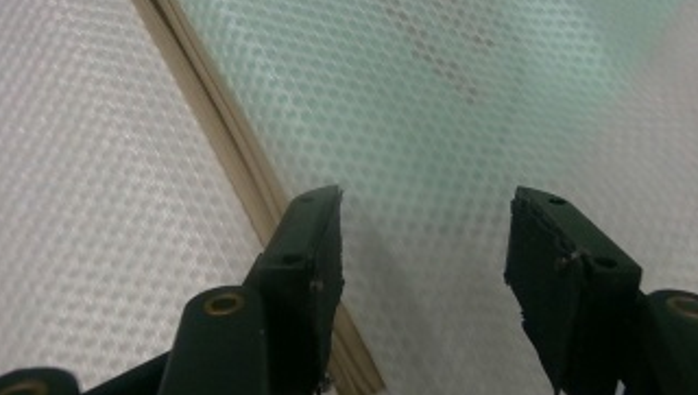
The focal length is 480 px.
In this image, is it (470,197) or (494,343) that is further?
(470,197)

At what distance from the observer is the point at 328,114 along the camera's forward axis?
0.148m

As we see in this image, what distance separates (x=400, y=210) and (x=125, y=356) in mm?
80

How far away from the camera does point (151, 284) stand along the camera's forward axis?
136 millimetres

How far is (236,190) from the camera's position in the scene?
0.470ft

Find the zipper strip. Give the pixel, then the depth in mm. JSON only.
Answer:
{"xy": [234, 140], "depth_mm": 148}

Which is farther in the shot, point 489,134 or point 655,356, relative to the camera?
point 489,134

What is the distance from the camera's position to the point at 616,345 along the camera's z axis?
7.0 cm

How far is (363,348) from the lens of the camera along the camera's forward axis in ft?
0.396

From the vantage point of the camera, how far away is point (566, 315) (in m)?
0.073

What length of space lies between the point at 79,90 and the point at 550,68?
0.517 ft

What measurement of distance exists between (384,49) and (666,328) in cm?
12.5

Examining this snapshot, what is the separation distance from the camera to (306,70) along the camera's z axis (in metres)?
0.154

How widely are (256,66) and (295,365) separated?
10.4cm

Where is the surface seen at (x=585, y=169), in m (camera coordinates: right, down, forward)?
(0.076, -0.009, 0.147)

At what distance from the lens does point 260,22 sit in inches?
6.25

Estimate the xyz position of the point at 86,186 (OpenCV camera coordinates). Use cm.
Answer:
(-7.9, -0.3, 14.8)

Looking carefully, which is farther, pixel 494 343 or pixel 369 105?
pixel 369 105
